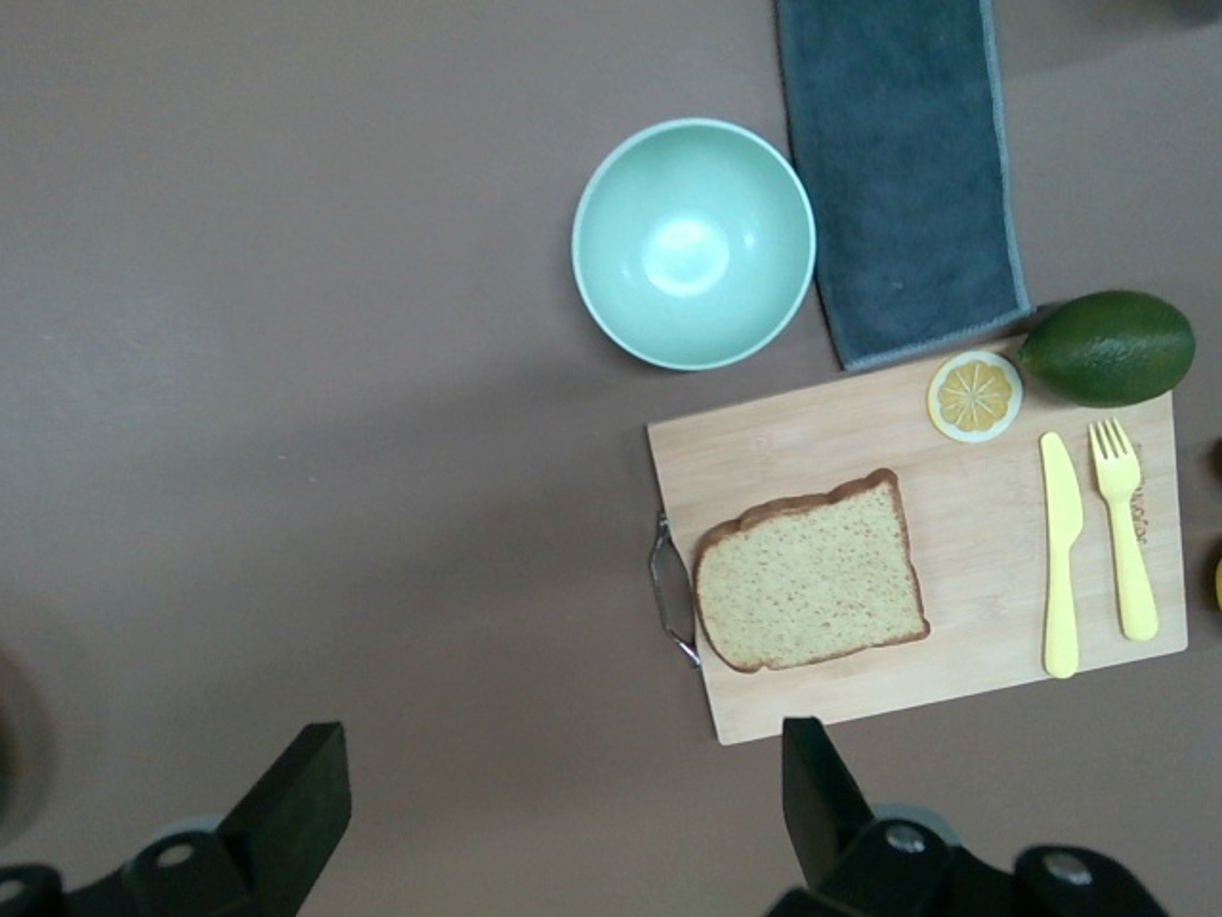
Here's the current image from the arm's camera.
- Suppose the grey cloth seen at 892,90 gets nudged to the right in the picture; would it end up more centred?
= no
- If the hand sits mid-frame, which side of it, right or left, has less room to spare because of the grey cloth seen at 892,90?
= right
